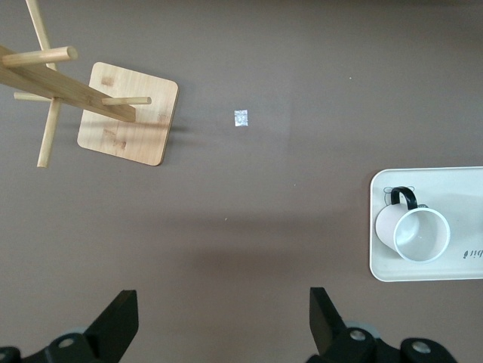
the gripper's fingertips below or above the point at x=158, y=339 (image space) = above
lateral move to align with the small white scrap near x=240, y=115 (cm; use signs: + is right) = +0.3
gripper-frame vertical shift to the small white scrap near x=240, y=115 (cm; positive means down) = -15.7
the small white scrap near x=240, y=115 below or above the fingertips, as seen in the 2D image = above
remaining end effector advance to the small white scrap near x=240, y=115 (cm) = 39.8
